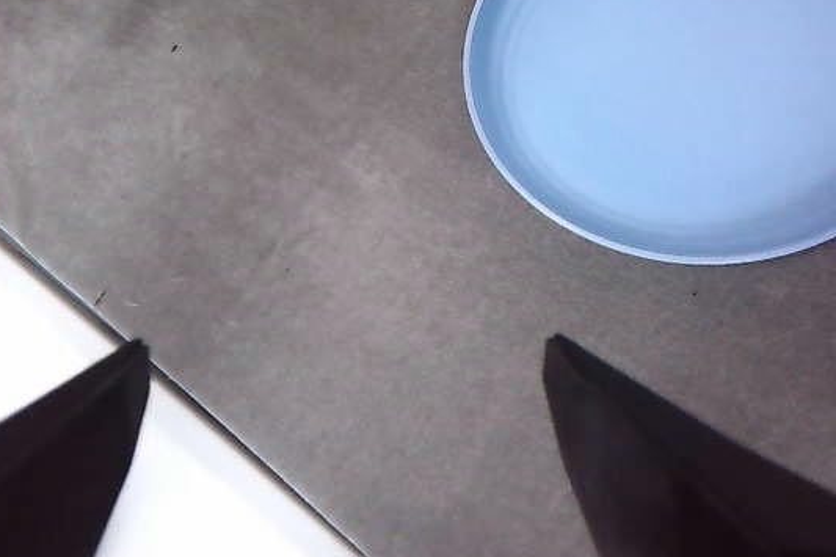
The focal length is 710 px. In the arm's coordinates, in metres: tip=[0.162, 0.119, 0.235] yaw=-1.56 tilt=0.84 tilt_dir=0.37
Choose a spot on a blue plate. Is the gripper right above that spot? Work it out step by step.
Blue plate: pixel (650, 58)
Going straight down, the gripper lands at: (520, 440)
Offset right in the picture ~ 0.077 m
Offset up in the picture ~ 0.172 m
Picture right, in the arm's axes = (cos(yaw), sin(yaw)) = (cos(-1.56), sin(-1.56)) = (0.011, -1.000)
Picture up, in the arm's axes = (-sin(yaw), cos(yaw)) = (1.000, 0.011)
Move = offset right * picture right + offset up * picture up = 0.077 * (0.011, -1.000) + 0.172 * (1.000, 0.011) = (0.173, -0.075) m
New position = tip + move = (0.162, 0.119) + (0.173, -0.075) = (0.335, 0.044) m
Distance to move = sqrt(0.173**2 + (-0.075)**2) = 0.189 m
Lined up (within 0.02 m)? 0.189 >= 0.02, so no
